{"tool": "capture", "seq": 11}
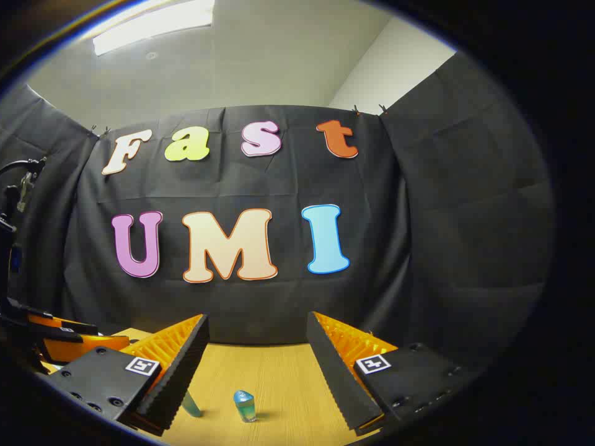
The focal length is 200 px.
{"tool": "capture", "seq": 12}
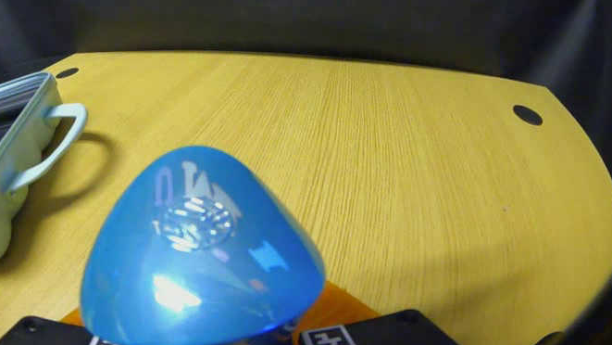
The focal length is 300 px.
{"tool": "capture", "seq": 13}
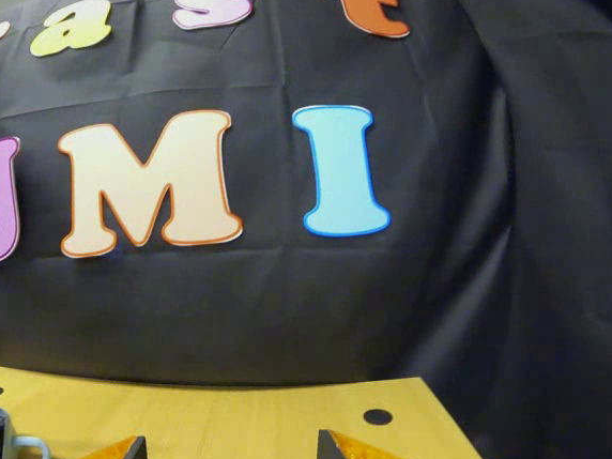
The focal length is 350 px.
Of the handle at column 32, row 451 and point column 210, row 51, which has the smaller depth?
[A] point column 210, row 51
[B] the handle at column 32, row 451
B
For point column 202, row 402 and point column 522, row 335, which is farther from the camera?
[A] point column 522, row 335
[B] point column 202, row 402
A
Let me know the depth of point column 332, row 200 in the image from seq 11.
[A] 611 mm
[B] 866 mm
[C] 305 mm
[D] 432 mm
B
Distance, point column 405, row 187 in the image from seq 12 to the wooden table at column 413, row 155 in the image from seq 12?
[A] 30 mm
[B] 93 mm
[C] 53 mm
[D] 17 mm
C
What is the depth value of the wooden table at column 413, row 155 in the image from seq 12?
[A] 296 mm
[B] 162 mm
A
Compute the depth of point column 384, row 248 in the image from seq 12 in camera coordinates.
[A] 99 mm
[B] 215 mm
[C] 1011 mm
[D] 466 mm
B
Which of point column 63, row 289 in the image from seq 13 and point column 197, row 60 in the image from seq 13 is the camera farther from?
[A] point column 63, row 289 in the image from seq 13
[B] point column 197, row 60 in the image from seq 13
B
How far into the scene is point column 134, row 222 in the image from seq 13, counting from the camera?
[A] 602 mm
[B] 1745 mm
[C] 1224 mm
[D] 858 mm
A
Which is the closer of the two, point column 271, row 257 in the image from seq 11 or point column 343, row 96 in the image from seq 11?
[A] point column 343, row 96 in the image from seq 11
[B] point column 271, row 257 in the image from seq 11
B
